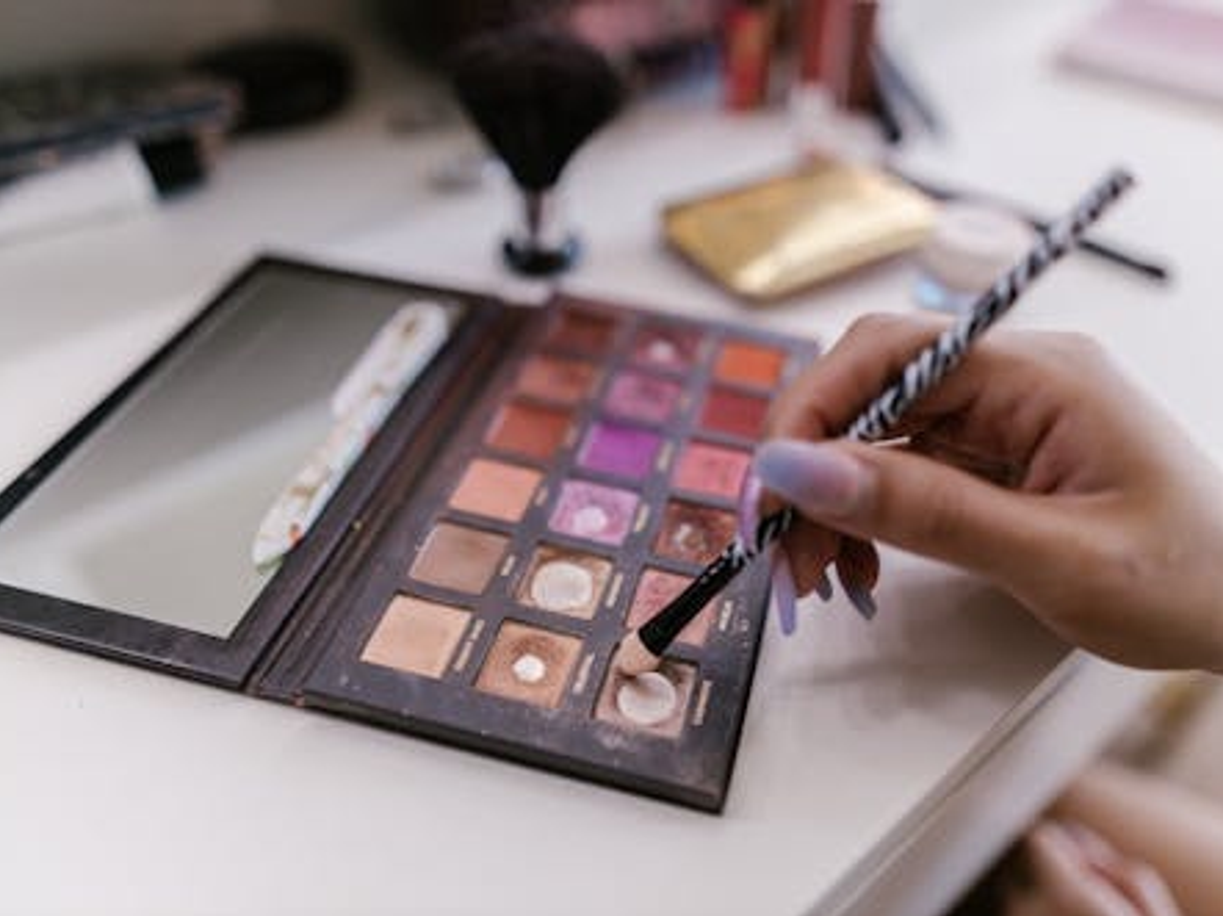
**I'm checking: the jar lid at pixel x=975, y=244 further than 10 in from the camera?**
yes

**Does the black makeup brush at pixel x=535, y=123 or the makeup brush at pixel x=878, y=419 sit farther from the camera?**
black makeup brush

**please estimate depth for the point at x=424, y=718
In inches, please.**
16.1

